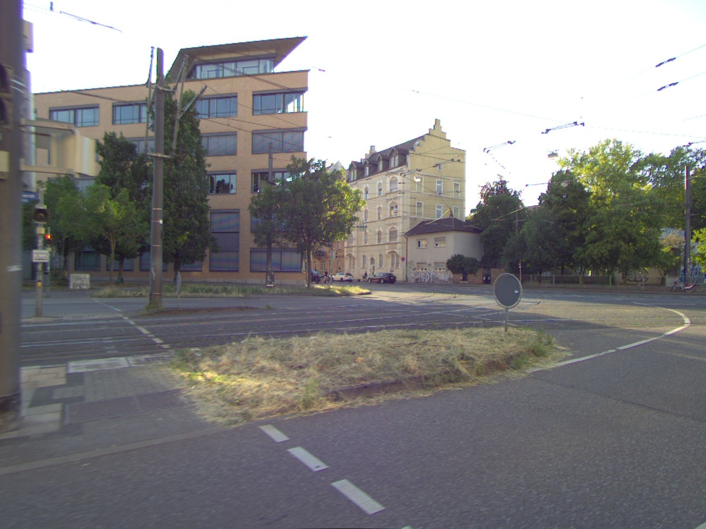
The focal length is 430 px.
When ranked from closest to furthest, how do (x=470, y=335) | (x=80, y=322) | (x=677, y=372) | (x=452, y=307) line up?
(x=677, y=372)
(x=470, y=335)
(x=80, y=322)
(x=452, y=307)

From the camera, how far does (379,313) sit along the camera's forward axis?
1326 centimetres

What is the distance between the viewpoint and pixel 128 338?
8.25m

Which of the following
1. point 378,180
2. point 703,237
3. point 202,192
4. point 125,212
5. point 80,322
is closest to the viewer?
point 80,322

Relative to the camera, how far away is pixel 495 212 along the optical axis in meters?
53.2

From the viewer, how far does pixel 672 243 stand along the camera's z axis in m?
43.5

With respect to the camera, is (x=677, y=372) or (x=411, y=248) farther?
(x=411, y=248)

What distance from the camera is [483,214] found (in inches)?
2091

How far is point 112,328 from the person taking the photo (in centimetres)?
954

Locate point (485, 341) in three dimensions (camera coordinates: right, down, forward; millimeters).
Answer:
(2217, 1250, 7325)

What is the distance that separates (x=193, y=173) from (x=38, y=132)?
96.3ft

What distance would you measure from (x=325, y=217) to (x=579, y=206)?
2691 cm

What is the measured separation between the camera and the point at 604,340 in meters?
8.57

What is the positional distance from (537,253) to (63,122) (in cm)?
4343

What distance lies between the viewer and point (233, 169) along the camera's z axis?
40432 mm

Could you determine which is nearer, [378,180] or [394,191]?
[394,191]

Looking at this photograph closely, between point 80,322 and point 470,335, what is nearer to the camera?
point 470,335

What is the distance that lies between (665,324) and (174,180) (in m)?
31.6

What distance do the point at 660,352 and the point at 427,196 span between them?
57468 mm

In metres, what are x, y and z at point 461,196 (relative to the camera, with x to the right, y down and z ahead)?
(16.76, -10.09, 67.63)

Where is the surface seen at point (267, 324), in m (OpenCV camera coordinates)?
(-2.07, 1.39, 10.48)

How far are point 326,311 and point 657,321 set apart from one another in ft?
30.1

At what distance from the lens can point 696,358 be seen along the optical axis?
7.05 metres
